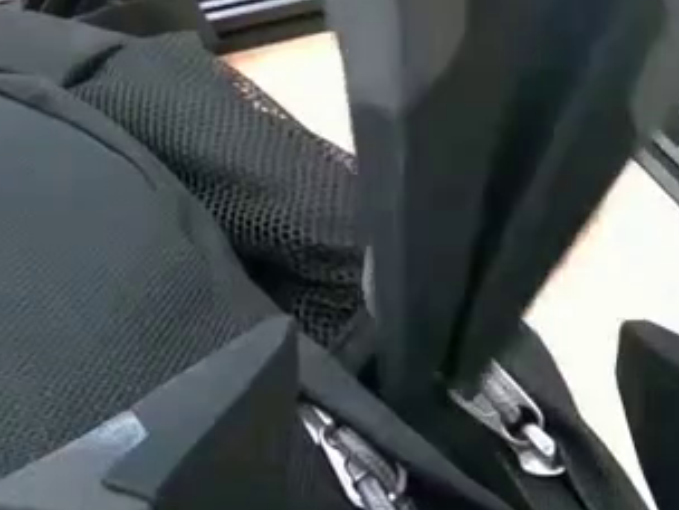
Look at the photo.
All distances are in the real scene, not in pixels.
distance the spot at pixel (32, 191) and the spot at pixel (499, 34)
Round it. Use a full sentence.
Answer:
The spot at pixel (32, 191) and the spot at pixel (499, 34) are 0.13m apart.
depth from camera for the spot at pixel (168, 256)
Round it. Use a full sentence.
Answer:
The spot at pixel (168, 256) is at a depth of 0.16m.
So how far away from us is the spot at pixel (503, 119) in this picture? Round it. Use a full sentence.
Answer:
Along the camera's viewing axis, the spot at pixel (503, 119) is 0.08m out.
